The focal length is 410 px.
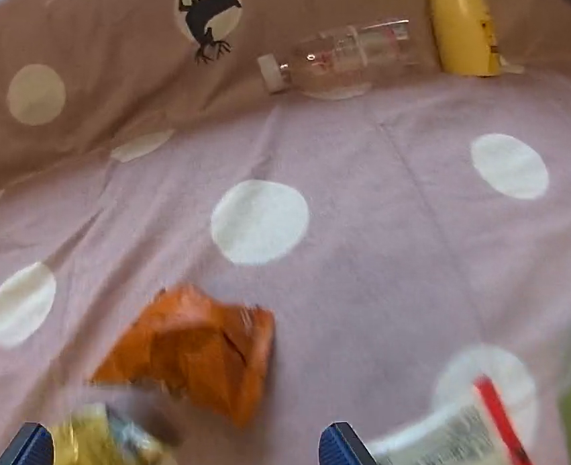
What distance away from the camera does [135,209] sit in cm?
32.4

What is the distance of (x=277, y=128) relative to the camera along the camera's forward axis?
14.43 inches

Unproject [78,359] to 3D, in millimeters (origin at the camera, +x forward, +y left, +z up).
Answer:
(245, 139, -83)

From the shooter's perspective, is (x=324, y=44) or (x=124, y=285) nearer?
(x=124, y=285)

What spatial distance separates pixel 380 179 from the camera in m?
0.31

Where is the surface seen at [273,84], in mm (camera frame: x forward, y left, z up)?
(412, 6, 153)

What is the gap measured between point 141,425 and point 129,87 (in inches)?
13.70

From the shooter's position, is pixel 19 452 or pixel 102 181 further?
pixel 102 181

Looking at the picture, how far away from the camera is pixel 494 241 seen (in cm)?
26.6

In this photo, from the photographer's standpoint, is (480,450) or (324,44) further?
(324,44)

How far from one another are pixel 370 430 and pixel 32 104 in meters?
0.45

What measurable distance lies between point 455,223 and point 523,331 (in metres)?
0.09

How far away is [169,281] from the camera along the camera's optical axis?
0.900 ft

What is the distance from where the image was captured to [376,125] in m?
0.35

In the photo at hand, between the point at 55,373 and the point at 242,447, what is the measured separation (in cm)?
14.1

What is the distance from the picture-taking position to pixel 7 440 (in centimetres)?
20.5

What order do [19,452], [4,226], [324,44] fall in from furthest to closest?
[324,44], [4,226], [19,452]

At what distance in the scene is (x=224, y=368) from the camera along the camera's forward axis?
188 mm

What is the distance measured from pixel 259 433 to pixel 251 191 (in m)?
0.18

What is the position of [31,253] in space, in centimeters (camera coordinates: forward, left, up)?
(31.2, 21.9, -1.1)

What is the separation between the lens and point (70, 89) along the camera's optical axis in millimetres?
396

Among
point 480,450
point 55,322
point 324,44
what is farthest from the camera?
point 324,44

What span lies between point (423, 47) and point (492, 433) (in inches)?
14.89
